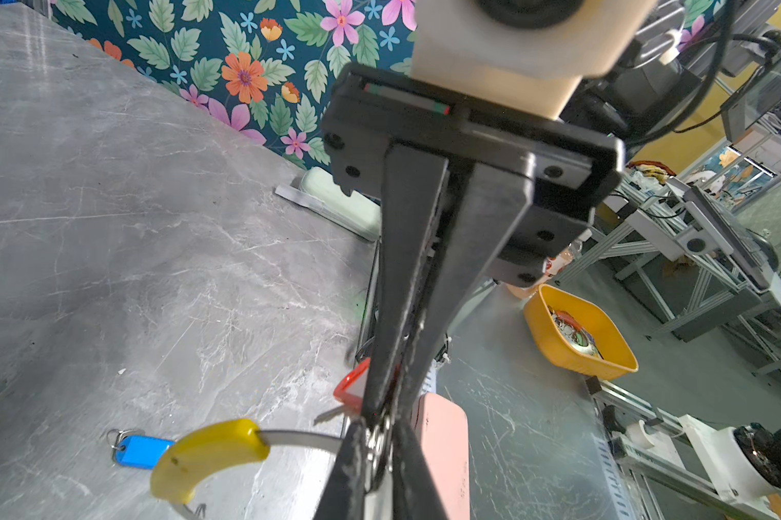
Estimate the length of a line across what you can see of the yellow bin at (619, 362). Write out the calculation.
Physical span ≈ 26.1 cm
Opposite edges: (523, 312), (637, 361)
Span in pixels = √((637 − 523)² + (361 − 312)²) = 124 px
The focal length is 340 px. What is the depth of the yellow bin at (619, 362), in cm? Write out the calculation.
Distance = focal length × physical span ÷ span in pixels = 340 × 26.1 ÷ 124 = 71.6 cm
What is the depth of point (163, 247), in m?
0.426
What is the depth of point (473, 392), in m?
0.536
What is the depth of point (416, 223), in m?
0.106
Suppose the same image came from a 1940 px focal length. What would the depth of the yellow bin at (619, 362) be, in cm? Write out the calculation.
Distance = focal length × physical span ÷ span in pixels = 1940 × 26.1 ÷ 124 = 408.3 cm
